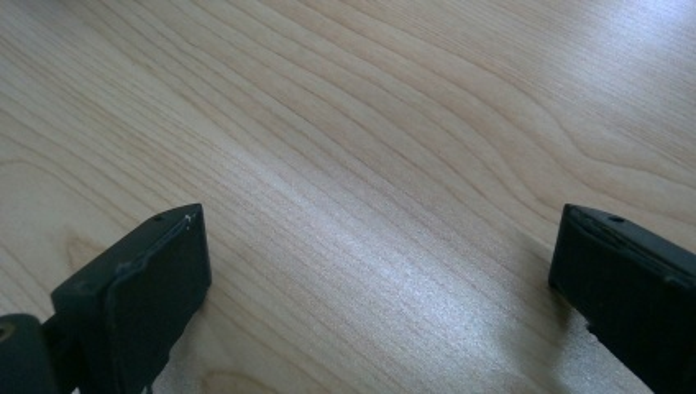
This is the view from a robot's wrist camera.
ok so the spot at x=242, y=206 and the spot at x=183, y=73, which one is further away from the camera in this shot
the spot at x=183, y=73
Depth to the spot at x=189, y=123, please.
12.2 cm
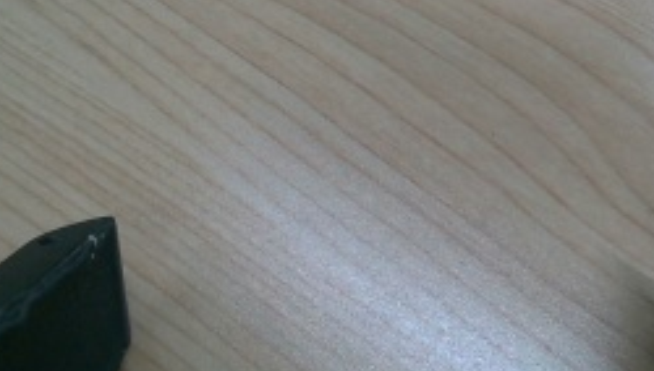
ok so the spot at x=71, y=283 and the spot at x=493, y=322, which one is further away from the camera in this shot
the spot at x=493, y=322
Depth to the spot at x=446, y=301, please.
9.9 cm
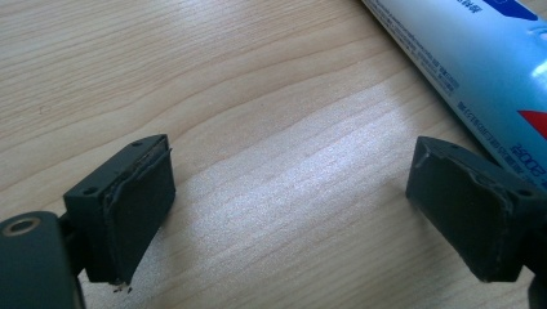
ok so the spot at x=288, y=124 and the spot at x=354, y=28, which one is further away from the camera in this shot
the spot at x=354, y=28
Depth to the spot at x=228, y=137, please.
11.2 cm
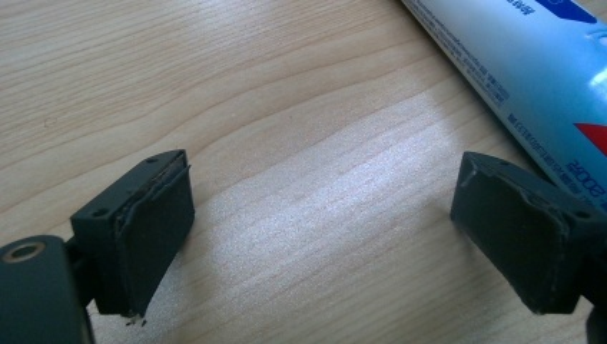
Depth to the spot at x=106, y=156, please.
11.0 cm
